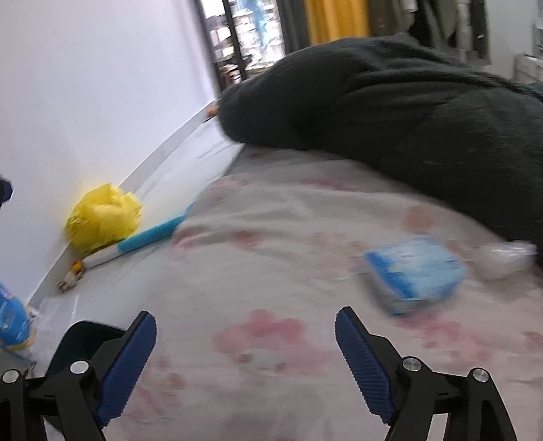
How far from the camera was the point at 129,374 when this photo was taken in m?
0.073

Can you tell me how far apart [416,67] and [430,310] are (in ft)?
0.966

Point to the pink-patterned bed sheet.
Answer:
(267,293)

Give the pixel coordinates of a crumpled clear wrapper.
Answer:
(504, 256)

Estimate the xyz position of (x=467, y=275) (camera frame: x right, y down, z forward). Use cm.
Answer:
(17.1, 4.3, 18.3)

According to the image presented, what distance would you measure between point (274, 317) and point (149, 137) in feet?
4.943

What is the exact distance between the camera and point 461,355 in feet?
0.433

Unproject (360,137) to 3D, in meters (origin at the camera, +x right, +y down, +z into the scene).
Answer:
(0.113, -0.105, 0.313)

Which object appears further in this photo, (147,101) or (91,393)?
(147,101)

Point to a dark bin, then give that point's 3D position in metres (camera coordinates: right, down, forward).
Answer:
(80, 345), at (-0.364, 0.237, 0.376)

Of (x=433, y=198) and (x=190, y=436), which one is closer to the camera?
(x=190, y=436)

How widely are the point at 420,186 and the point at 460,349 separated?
193 millimetres

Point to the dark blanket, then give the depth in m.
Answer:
(441, 119), 0.231 m

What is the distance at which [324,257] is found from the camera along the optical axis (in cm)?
21.5

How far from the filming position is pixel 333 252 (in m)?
0.219

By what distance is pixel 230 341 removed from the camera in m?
0.166

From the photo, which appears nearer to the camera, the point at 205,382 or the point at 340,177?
the point at 205,382

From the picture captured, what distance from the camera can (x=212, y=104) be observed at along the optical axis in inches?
82.00

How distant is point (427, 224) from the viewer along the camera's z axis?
23.2cm

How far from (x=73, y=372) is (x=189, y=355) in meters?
0.116

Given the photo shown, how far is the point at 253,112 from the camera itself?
0.342m
